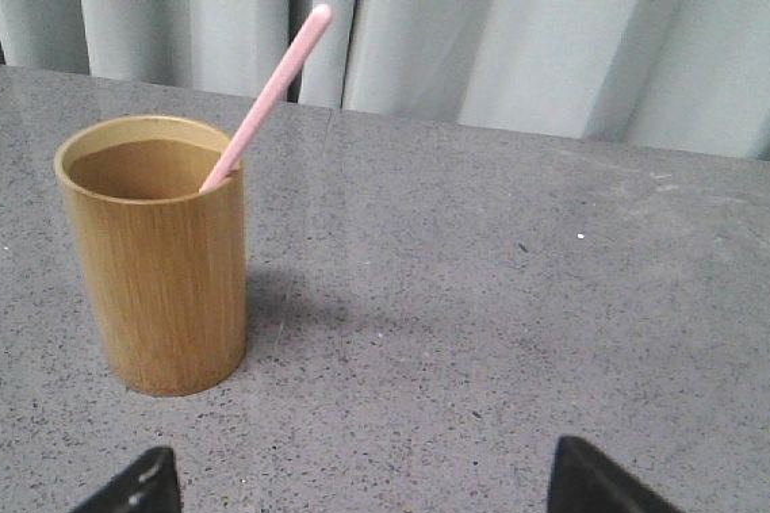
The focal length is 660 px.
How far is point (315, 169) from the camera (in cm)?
56.0
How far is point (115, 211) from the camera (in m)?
0.284
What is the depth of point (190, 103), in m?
0.619
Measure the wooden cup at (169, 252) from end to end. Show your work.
Actual size ≈ 14.6 cm
Opposite edges: (134, 117), (206, 388)
Apparent size = √((206 - 134)² + (388 - 117)²) = 280 px
